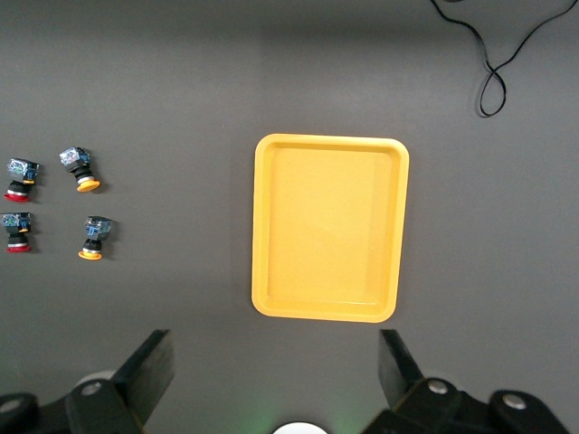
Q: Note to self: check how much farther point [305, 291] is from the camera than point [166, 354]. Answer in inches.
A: 20.8 in
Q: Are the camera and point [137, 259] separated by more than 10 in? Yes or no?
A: Yes
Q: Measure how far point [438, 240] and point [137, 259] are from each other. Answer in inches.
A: 22.7 in
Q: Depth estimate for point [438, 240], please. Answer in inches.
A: 25.2 in
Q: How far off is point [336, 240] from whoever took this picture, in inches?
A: 25.7 in
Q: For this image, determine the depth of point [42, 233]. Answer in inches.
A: 27.3 in
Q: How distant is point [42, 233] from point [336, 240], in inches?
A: 22.9 in
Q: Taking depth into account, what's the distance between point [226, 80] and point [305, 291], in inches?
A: 16.3 in
